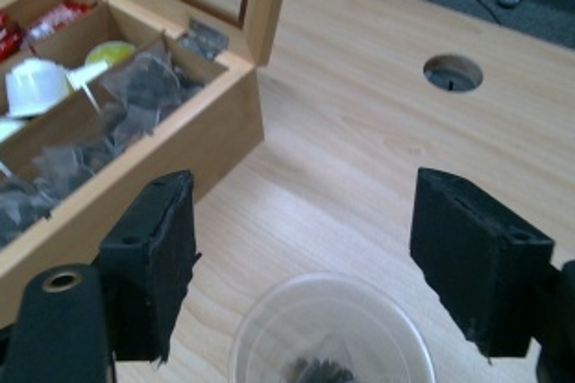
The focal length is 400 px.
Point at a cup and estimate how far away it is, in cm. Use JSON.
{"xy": [37, 80], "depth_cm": 27.0}
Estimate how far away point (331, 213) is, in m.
0.278
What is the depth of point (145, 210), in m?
0.081
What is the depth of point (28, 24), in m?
0.342
